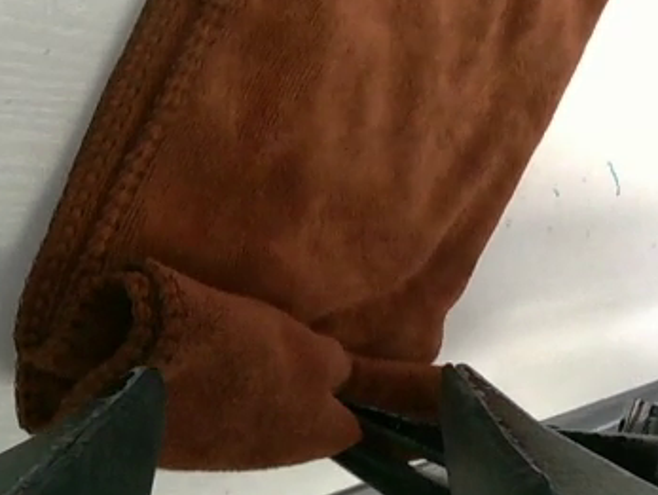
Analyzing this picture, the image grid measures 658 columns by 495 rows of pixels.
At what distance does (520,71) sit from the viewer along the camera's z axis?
0.807 feet

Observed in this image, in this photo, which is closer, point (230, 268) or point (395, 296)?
point (230, 268)

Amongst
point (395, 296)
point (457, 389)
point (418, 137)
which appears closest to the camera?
point (457, 389)

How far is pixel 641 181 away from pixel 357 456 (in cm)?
22.3

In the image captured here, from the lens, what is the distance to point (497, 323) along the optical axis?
324 mm

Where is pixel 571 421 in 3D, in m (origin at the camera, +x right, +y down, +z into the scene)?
(0.136, 0.098, 0.411)

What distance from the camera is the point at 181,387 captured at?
179mm

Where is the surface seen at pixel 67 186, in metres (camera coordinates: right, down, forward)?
(-0.063, -0.015, 0.180)

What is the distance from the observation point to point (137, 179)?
0.18 m

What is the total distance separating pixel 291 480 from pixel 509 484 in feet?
0.64

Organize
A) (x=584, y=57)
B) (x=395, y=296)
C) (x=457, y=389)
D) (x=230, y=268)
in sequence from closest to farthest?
1. (x=457, y=389)
2. (x=230, y=268)
3. (x=395, y=296)
4. (x=584, y=57)

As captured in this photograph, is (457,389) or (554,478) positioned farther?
(457,389)

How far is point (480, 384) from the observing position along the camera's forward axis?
130 mm

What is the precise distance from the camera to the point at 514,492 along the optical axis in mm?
91

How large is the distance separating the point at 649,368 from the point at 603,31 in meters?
0.24

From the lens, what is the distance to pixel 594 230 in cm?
34.7

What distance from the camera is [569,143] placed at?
0.31m

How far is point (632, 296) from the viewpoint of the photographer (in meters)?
0.40

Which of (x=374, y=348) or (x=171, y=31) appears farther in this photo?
(x=374, y=348)

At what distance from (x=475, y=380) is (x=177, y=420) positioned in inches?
3.22

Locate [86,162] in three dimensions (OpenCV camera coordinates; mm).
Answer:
(-58, -20, 179)

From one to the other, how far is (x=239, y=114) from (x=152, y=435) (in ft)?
0.29

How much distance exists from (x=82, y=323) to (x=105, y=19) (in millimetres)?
73
